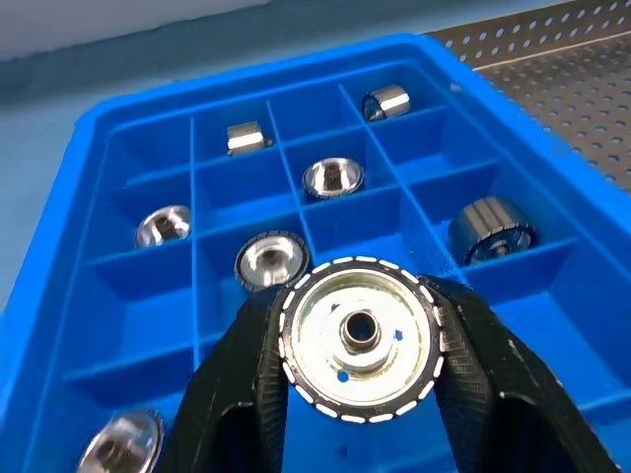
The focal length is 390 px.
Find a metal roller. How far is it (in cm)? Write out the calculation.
Location: (489, 231)
Edges: (450, 240), (525, 218)
Size in the image = √((525 − 450)² + (240 − 218)²) = 78 px
Actual size ≈ 3.5 cm
Depth = focal length × actual size / size in the image = 390 × 3.5 / 78 = 17.5 cm
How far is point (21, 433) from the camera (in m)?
0.118
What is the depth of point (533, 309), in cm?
17.8
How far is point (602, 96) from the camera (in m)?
0.327
